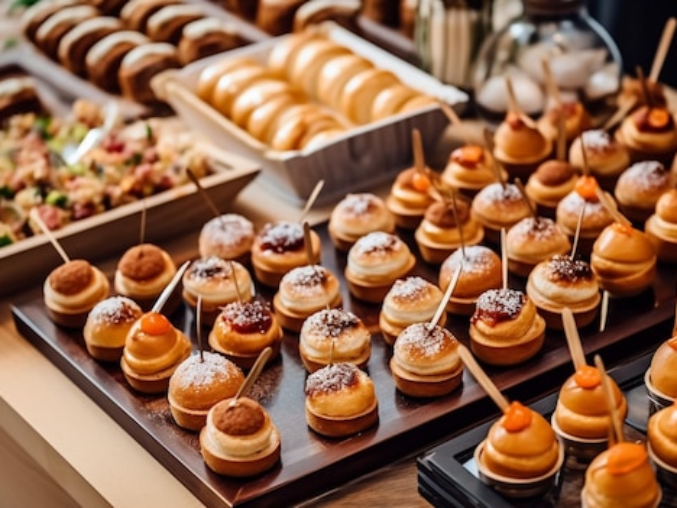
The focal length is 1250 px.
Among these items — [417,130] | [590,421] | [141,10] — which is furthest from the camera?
[141,10]

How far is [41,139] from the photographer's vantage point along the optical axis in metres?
3.36

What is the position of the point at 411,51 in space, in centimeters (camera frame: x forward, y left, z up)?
(381, -22, 62)

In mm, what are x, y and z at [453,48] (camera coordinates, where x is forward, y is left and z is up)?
(3462, -320, 572)

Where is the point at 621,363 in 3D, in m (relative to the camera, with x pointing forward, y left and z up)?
(2.45, -0.56, -0.22)

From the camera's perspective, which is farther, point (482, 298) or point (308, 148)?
point (308, 148)

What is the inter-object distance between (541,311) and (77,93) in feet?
6.06

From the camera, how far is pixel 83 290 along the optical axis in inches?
103

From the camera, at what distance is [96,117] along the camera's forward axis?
11.3 ft

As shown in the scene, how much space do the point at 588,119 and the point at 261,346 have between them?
1210 millimetres

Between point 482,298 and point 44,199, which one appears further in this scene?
point 44,199

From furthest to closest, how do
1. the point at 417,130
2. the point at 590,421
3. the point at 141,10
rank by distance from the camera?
1. the point at 141,10
2. the point at 417,130
3. the point at 590,421

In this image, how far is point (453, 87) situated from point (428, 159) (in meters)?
0.22

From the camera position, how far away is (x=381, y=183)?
10.5 feet

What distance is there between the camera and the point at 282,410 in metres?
2.33

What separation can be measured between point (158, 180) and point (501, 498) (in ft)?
4.41

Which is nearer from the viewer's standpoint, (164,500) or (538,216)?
(164,500)

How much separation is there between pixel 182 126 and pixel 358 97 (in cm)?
56

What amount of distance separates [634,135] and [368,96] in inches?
27.8

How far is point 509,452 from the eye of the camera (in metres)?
1.98

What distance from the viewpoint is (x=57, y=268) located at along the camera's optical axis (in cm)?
280

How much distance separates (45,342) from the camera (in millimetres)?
2619

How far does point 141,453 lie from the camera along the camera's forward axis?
7.66 feet
